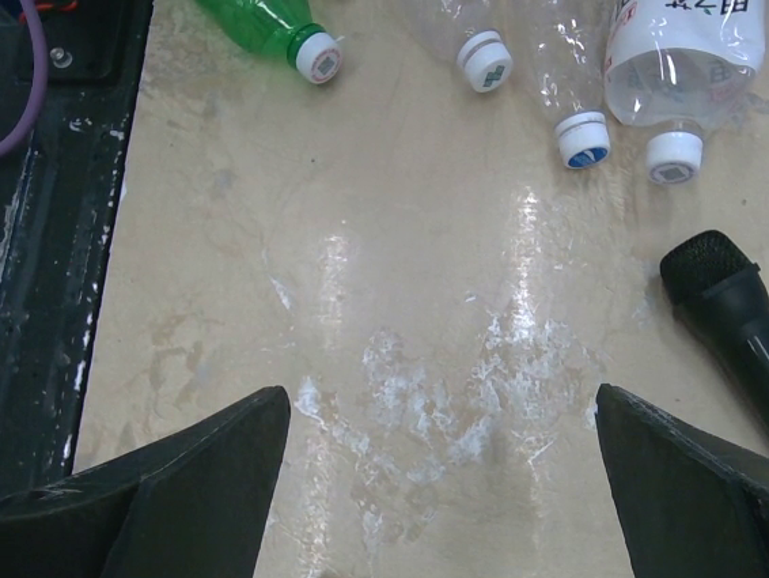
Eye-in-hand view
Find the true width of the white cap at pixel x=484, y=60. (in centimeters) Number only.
2.9
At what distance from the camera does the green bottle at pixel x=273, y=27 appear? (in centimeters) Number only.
34.3
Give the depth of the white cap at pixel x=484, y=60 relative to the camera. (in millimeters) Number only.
325
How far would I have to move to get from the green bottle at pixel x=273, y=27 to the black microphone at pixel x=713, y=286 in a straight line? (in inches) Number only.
12.3
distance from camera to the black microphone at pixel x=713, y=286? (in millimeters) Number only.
282
